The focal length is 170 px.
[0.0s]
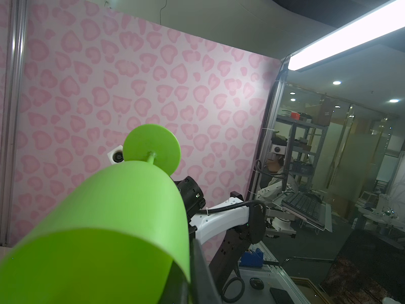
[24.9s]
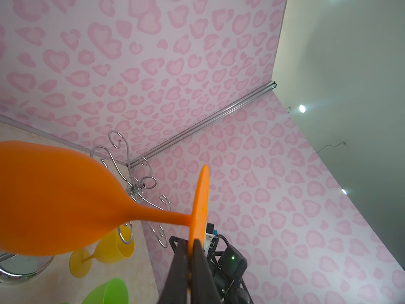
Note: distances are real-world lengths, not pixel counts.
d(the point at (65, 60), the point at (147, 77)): 244 mm
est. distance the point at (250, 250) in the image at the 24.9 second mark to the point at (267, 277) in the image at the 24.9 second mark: 113 mm
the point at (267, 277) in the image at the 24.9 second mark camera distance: 763 mm
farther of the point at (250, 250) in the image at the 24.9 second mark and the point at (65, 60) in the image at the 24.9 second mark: the point at (250, 250) in the image at the 24.9 second mark
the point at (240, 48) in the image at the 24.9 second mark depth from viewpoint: 697 mm
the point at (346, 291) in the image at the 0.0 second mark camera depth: 1318 mm
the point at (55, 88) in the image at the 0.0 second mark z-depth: 615 mm
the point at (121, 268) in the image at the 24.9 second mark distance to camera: 624 mm
